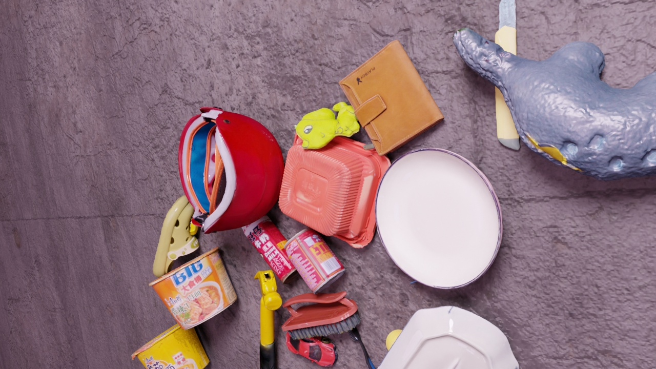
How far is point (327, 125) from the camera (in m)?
0.70
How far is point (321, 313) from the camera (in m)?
0.77
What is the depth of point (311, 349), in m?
0.83
